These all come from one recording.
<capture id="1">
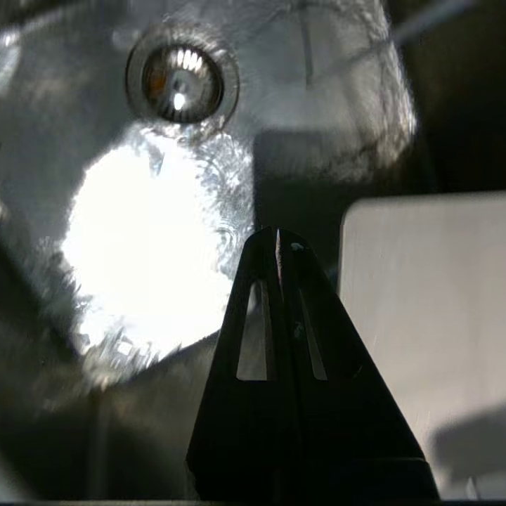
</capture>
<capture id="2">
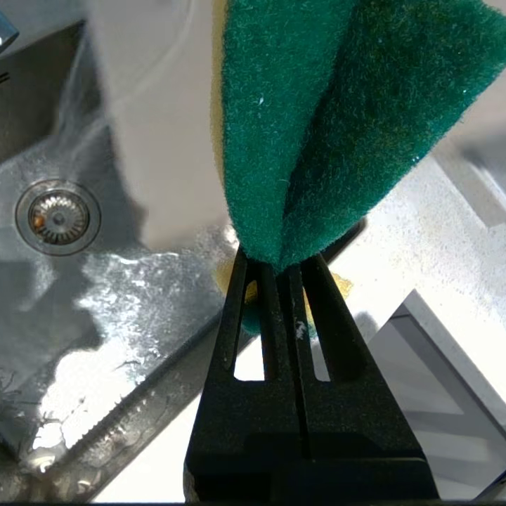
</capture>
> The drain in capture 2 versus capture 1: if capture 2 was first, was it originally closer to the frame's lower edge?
yes
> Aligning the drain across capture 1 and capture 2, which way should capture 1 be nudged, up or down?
down
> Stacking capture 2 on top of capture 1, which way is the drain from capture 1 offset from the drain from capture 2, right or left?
right
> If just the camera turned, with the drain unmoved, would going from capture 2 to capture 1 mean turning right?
no
